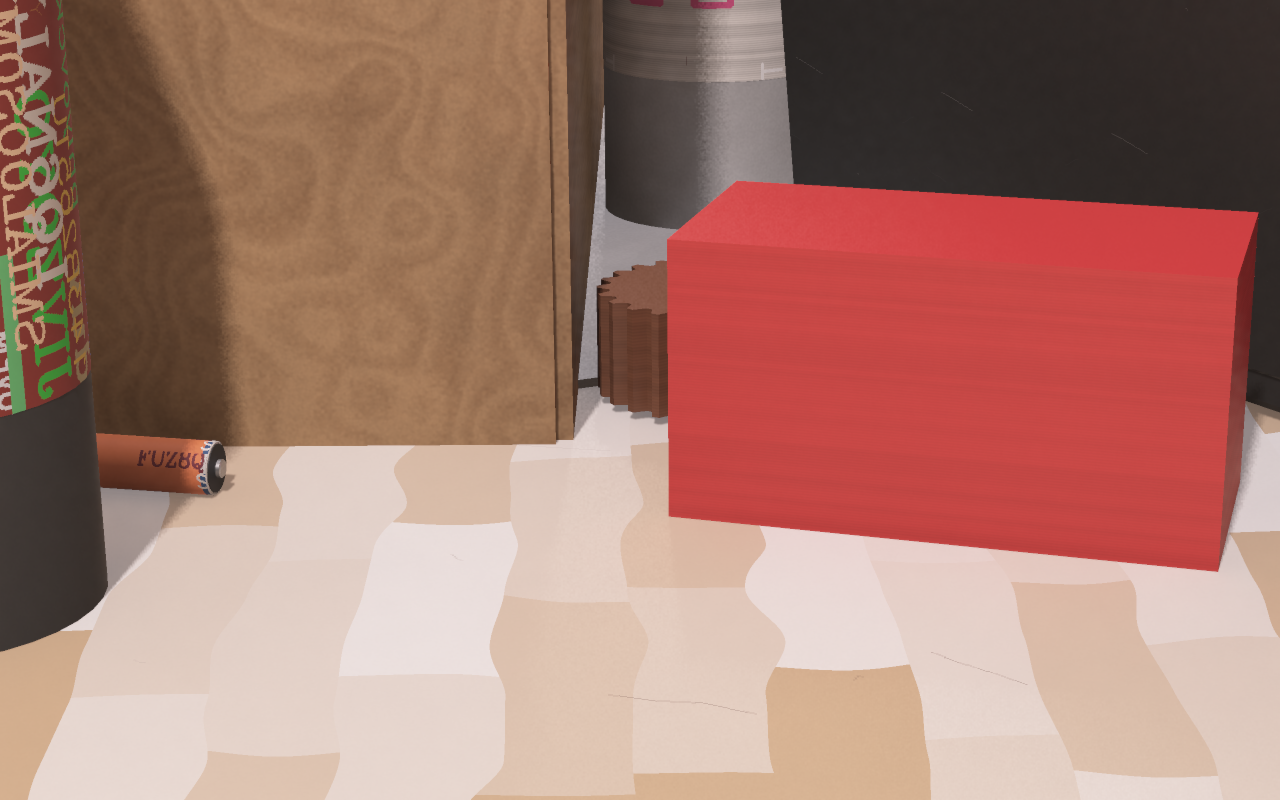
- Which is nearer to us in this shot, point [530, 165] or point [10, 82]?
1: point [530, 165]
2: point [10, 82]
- 2: point [10, 82]
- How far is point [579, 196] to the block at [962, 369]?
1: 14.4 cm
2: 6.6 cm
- 1: 14.4 cm
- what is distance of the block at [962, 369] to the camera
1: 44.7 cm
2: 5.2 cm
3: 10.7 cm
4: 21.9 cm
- 1: 44.7 cm
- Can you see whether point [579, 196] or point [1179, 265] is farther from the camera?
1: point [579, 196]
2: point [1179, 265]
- 1: point [579, 196]
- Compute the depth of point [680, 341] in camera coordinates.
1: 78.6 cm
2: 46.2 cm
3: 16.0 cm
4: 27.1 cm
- 2: 46.2 cm
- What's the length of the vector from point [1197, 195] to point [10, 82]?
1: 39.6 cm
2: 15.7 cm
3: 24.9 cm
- 3: 24.9 cm
